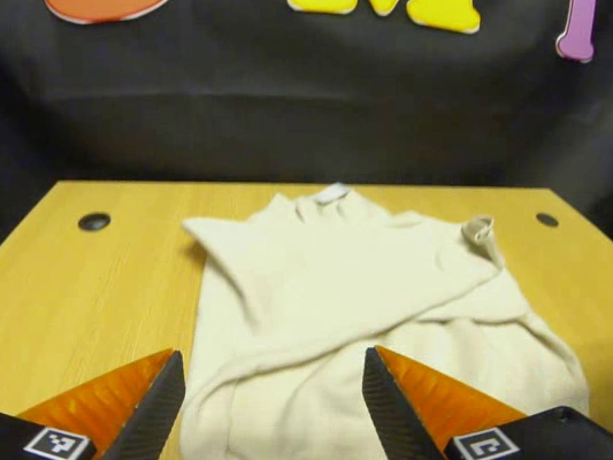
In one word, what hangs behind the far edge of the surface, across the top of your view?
curtain

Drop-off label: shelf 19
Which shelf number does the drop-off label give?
shelf 19

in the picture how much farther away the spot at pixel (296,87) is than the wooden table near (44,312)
9.8 inches

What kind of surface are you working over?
a light wooden table

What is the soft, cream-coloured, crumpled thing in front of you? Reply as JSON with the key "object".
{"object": "cloth"}

